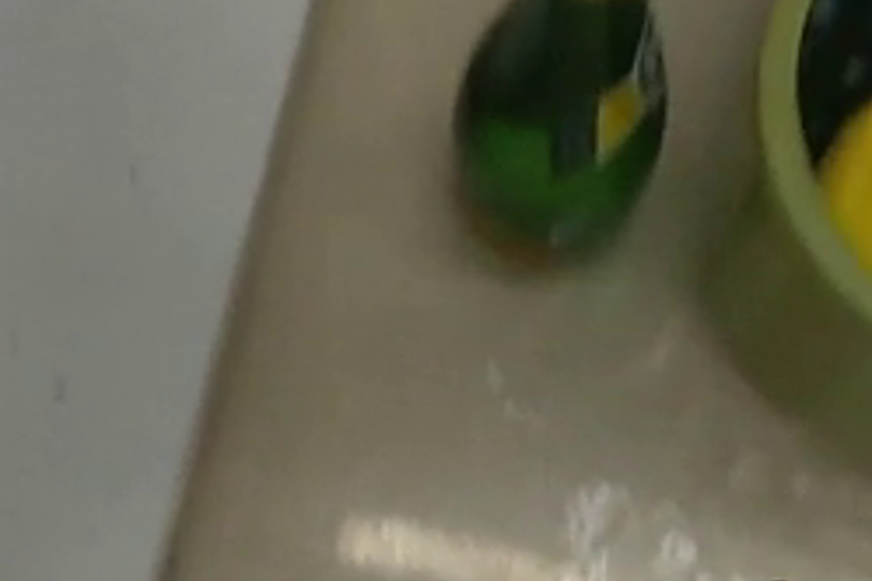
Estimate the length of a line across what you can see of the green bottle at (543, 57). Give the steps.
Real size: about 5.3 cm
Edge pixels: (474, 57), (660, 57)
Size in pixels = 660 - 474 = 186 px
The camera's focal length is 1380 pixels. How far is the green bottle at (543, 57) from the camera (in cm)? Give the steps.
Depth = focal length * real size / size in pixels = 1380 * 5.3 / 186 = 39.3 cm
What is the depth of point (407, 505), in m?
0.486
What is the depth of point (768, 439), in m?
0.486
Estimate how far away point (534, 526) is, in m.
0.483
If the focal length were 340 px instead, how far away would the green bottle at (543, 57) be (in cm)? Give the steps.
Depth = focal length * real size / size in pixels = 340 * 5.3 / 186 = 9.7 cm
